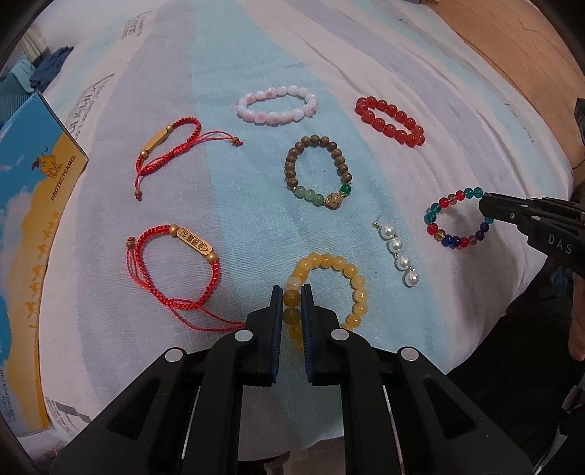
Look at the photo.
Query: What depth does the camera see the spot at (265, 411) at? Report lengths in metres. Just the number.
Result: 0.117
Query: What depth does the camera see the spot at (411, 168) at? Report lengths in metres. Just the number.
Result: 0.190
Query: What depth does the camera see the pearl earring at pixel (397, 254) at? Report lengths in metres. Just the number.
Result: 0.160
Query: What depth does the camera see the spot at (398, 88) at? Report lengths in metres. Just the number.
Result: 0.237
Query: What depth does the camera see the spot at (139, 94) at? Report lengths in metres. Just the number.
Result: 0.213
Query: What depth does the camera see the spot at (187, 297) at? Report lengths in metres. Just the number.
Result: 0.136
